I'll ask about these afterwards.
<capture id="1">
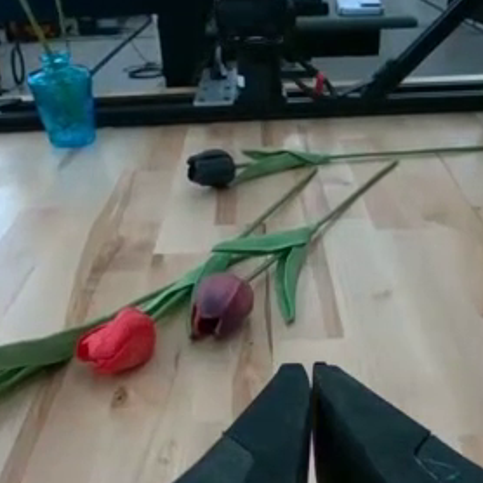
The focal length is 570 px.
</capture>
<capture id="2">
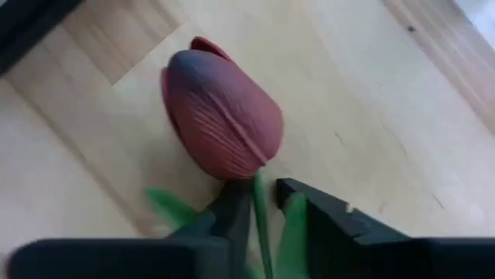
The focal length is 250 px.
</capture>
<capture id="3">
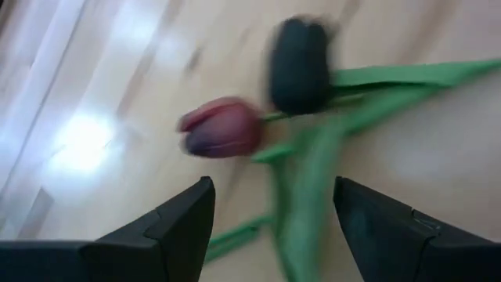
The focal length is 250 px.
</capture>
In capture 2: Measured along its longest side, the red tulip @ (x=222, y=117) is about 4.6cm.
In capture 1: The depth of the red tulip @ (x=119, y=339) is 31.3cm.
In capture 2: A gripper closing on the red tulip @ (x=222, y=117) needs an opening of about 3.2cm.
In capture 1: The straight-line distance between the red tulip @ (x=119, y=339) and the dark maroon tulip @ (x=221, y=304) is 6.4cm.
